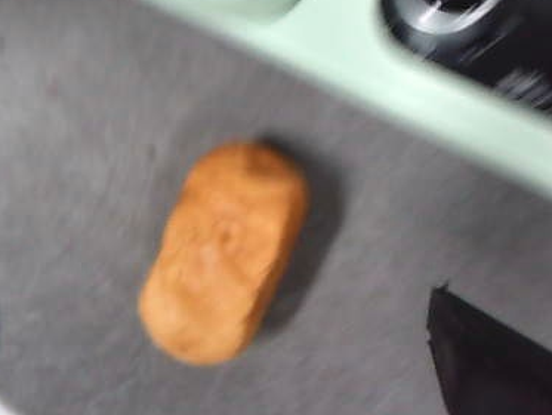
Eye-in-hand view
Camera distance of the point at (x=391, y=406)? Tell me briefly.
About 0.285 metres from the camera.
What's the z-distance of the point at (x=361, y=381) from the camera? Tell me briefly.
Approximately 0.289 metres.
Does the oval orange-brown potato seen at (x=225, y=252) sit beyond the 0.2 metres mark from the camera?
Yep
How far from the oval orange-brown potato seen at (x=225, y=252) is the point at (x=361, y=381)? Tell me briefly.
Somewhere around 0.083 metres.
How far back from the lens is the point at (x=11, y=79)? Answer in a sentence.
It's about 0.339 metres away.
Would the point at (x=465, y=193) be farther from the viewpoint than the point at (x=477, y=134)?
Yep
Measure the point at (x=42, y=58) to the point at (x=11, y=79), straight line. Tell me briefly.
0.021 metres or so.
Has the point at (x=42, y=58) got more than 0.2 metres of space between it and the camera?
Yep
